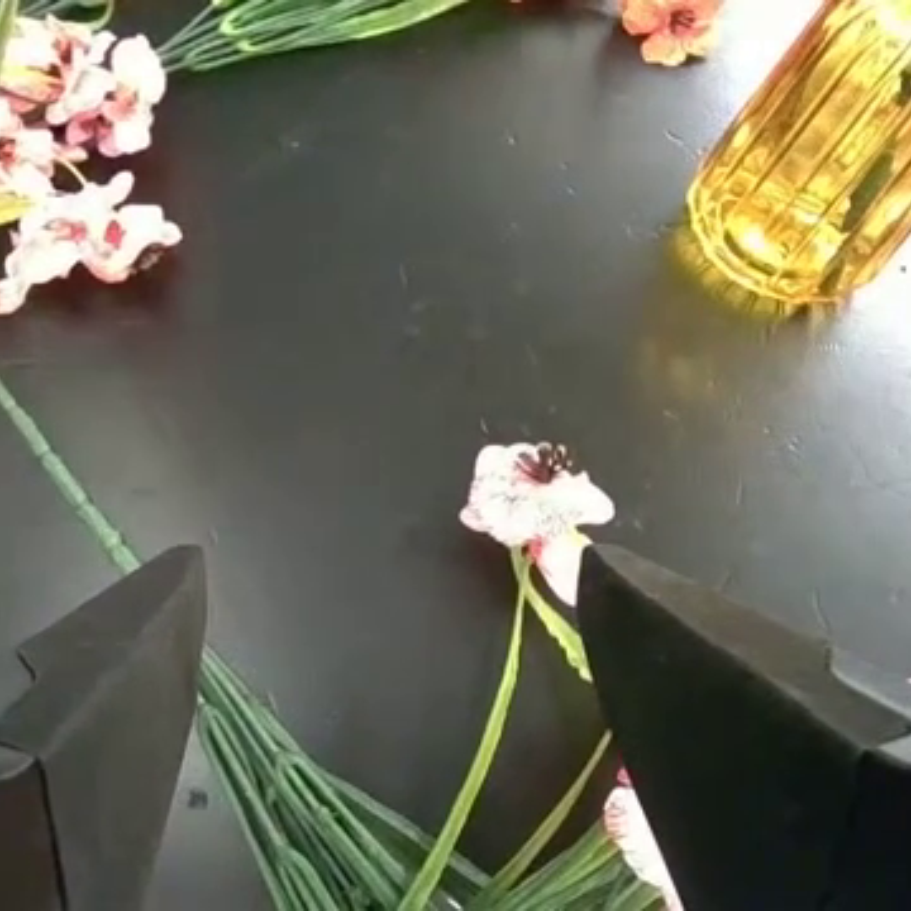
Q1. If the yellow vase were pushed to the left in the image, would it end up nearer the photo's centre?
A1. yes

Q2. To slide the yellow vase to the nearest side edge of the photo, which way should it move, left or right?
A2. right

